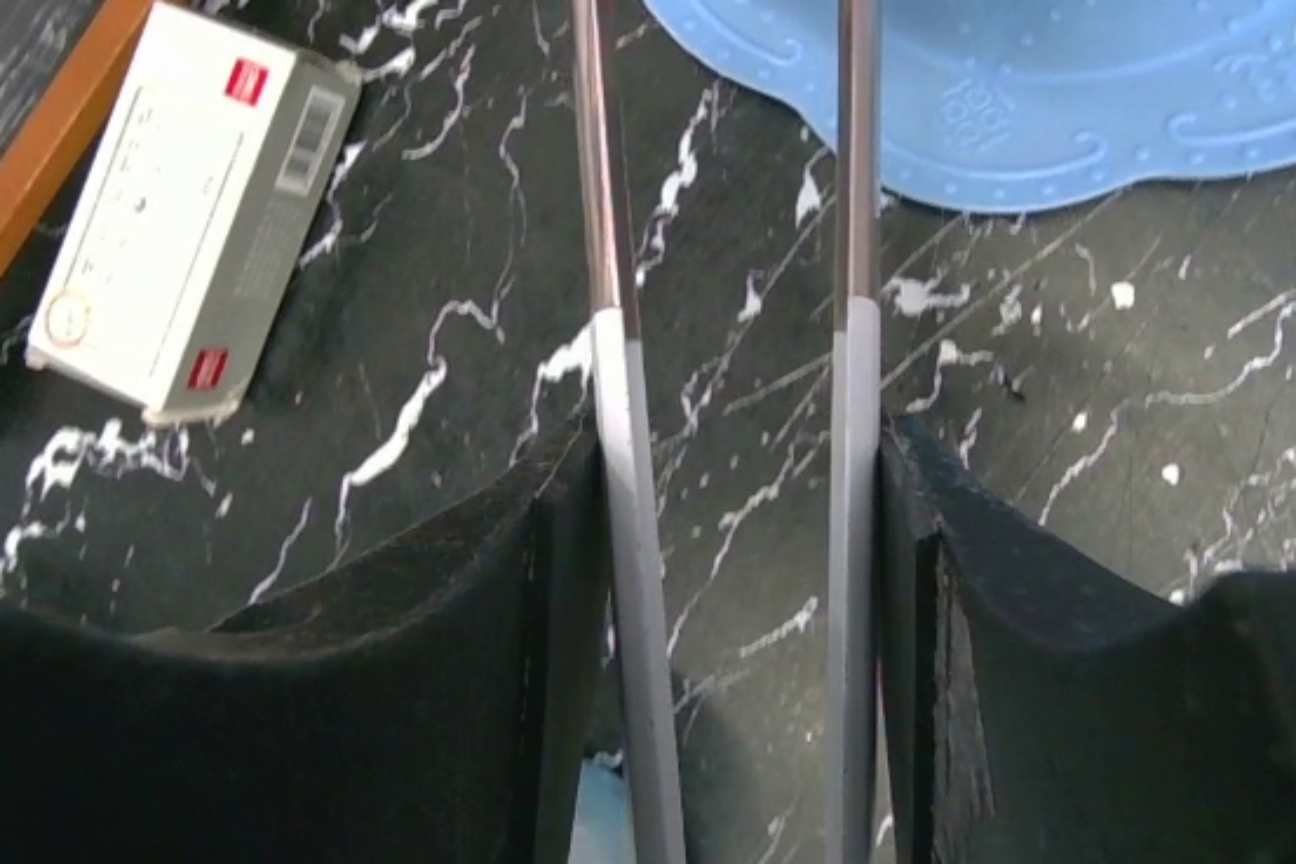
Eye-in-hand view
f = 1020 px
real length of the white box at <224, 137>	11 centimetres
